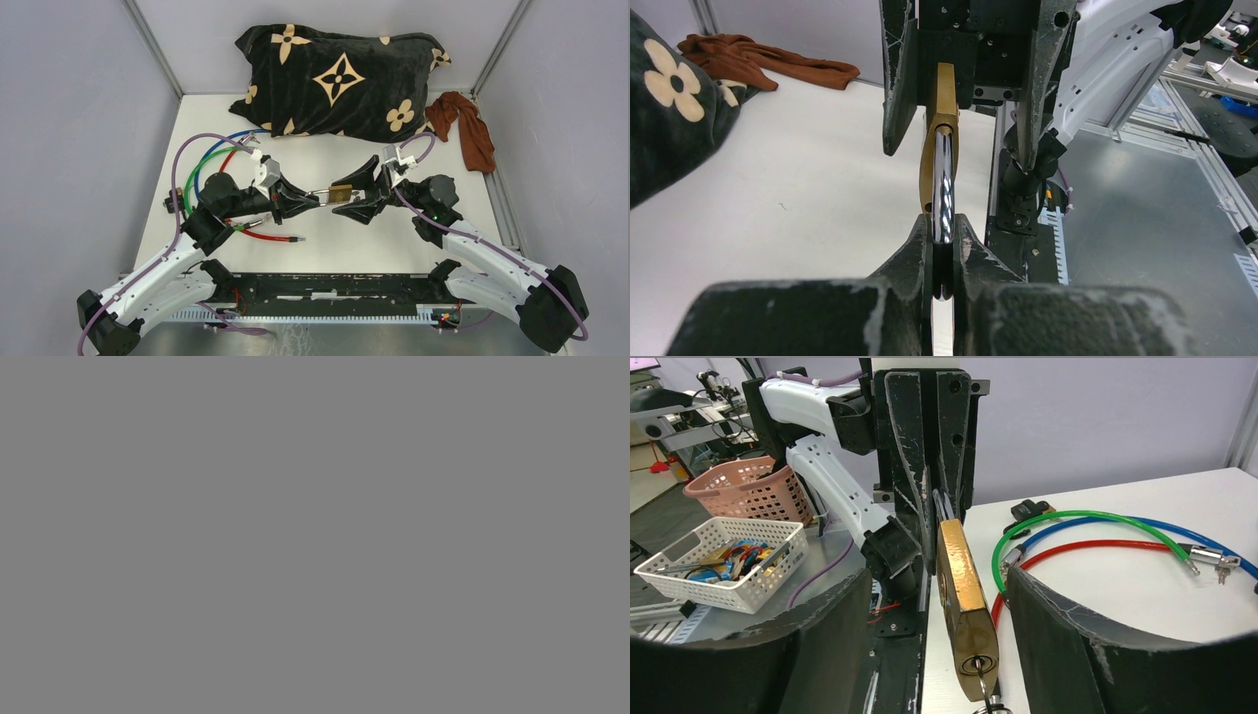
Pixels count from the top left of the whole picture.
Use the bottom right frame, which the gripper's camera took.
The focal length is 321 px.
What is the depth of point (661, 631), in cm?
63.5
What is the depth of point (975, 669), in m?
0.118
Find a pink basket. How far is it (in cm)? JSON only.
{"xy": [748, 487], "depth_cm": 76.0}
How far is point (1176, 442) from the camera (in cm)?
73.4
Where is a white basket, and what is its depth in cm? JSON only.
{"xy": [723, 558], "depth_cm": 74.1}
